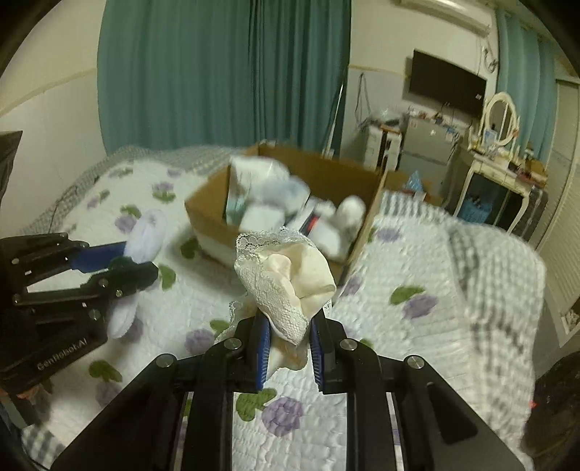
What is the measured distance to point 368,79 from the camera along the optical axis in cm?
150.0

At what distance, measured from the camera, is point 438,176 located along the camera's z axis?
1457 mm

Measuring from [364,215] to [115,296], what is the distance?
264 mm

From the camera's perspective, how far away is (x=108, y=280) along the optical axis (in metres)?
0.091

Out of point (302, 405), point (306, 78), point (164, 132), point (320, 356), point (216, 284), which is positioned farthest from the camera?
point (306, 78)

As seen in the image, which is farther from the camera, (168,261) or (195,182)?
(195,182)

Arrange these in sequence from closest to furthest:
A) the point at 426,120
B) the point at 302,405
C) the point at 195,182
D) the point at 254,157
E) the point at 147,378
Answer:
the point at 147,378, the point at 302,405, the point at 254,157, the point at 195,182, the point at 426,120

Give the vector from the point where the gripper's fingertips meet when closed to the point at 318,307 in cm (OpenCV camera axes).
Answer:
(1.2, -0.6, -2.9)

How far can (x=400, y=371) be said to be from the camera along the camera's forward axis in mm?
64

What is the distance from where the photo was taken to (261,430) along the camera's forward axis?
0.160 meters

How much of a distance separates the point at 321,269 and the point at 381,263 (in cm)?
24.8

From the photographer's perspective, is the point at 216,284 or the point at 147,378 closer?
the point at 147,378

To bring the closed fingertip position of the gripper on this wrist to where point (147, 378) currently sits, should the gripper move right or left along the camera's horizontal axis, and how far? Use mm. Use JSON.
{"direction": "left", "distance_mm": 49}

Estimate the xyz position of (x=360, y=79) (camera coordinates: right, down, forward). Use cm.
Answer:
(63.4, -145.9, 152.3)

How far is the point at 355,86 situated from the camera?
1583mm

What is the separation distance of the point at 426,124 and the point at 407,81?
1.721 ft

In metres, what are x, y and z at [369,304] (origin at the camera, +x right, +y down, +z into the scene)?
(0.107, 0.082, 0.279)

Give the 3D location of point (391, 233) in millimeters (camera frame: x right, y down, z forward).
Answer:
(176, -17, 361)

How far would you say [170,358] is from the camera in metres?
0.066

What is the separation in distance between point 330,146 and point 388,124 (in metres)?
0.700

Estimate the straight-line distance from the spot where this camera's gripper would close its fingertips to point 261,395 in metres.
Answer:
0.143

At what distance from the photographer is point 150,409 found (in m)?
0.042

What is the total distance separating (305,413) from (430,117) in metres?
2.023

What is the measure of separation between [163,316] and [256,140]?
2.275 metres

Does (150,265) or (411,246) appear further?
(411,246)

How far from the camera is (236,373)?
0.067 meters

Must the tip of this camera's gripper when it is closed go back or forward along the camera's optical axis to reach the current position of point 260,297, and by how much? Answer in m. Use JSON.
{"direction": "back", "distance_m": 0.032}
